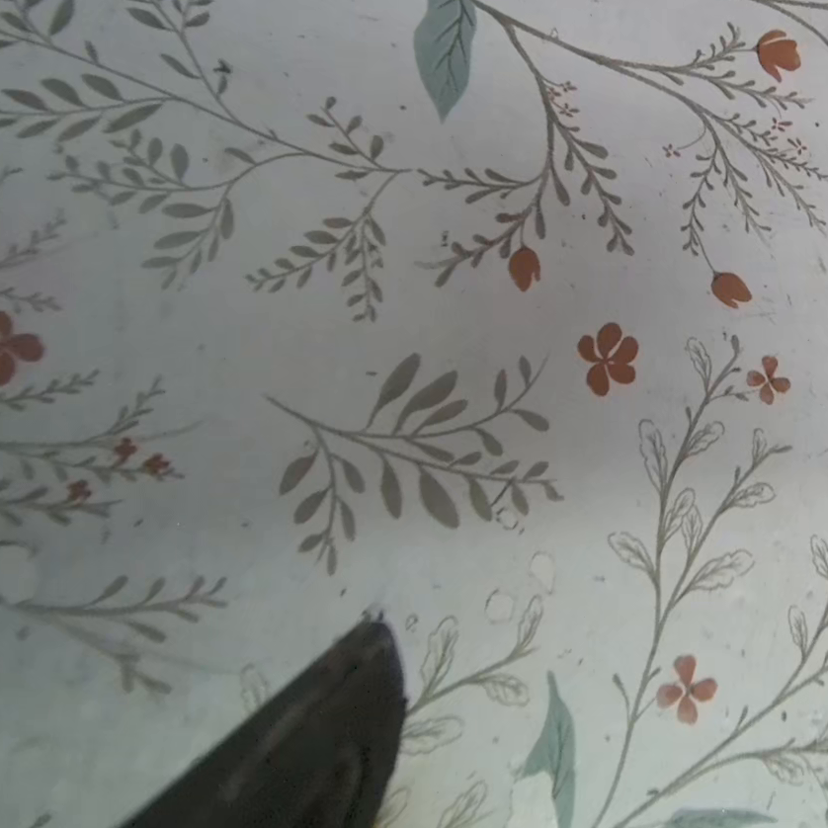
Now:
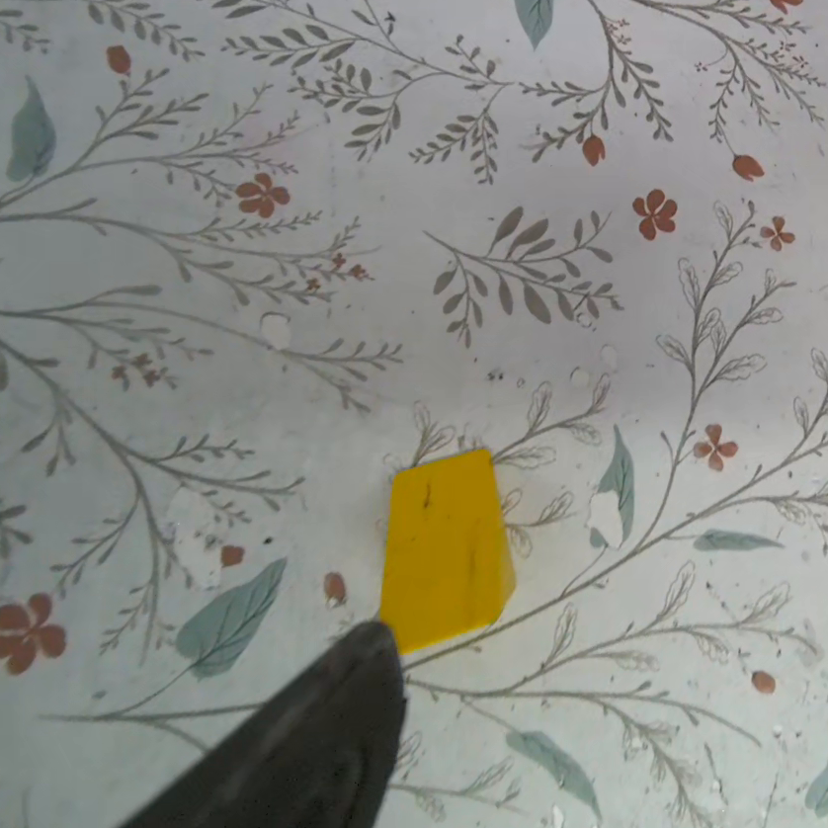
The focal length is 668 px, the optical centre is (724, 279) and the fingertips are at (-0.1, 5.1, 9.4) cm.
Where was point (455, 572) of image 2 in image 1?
out of view
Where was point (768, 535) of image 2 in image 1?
[755, 806]
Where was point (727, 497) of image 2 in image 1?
[702, 759]
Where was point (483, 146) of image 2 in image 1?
[362, 264]
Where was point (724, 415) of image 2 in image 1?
[699, 641]
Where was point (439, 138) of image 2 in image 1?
[294, 253]
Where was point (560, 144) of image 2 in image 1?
[477, 260]
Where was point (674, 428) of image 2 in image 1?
[631, 667]
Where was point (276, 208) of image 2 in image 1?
[18, 369]
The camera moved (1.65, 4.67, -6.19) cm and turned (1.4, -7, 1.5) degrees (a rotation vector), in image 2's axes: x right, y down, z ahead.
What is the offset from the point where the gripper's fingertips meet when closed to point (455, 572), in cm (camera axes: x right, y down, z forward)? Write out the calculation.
In image 1: out of view, so can't triangulate
Depth by eye ≈ 17.6 cm
Right of the camera ≈ -7.1 cm
Down from the camera ≈ 7.2 cm
From the fingertips = (right, down, depth) - fingertips = (-7.1, 7.2, 17.6) - (-0.1, 5.1, 9.4) = (-7.0, 2.1, 8.2) cm
Between the fingers? no
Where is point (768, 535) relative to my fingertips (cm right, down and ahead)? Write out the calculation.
In image 1: (755, 806)
Lens distortion: small
With the camera's turn undone = (755, 806) rotated by (-1.4, 7, -1.5) degrees = (854, 839)
Shift in y = 839 - 535 = 304 px
Pixels from centre = 839 - 279 = 560 px
Depth = (focal length * move down - pixels from centre * move ahead) / shift = (668 * 4.67 - 560 * (-6.19)) / 304 = (3119.56 - (-3466.4)) / 304 = 6585.96 / 304 = 21.7 cm
Right of the camera ≈ 1.4 cm
Down from the camera ≈ 7.8 cm
From the fingertips = (right, down, depth) - fingertips = (1.4, 7.8, 21.7) - (-0.1, 5.1, 9.4) = (1.5, 2.7, 12.3) cm
Between the fingers? no
